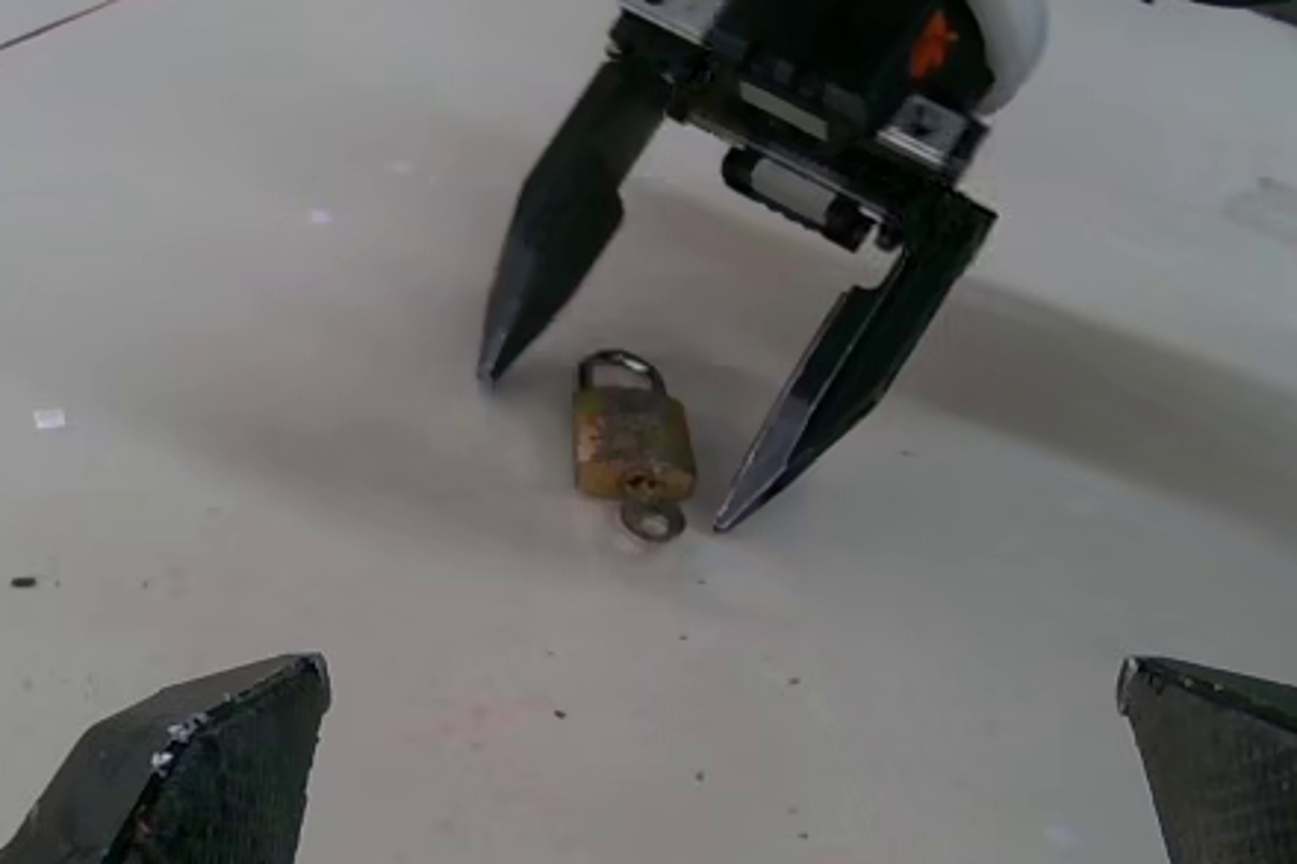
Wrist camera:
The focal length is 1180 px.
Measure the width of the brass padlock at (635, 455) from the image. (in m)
~0.023 m.
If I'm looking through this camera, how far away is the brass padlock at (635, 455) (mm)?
~227 mm.
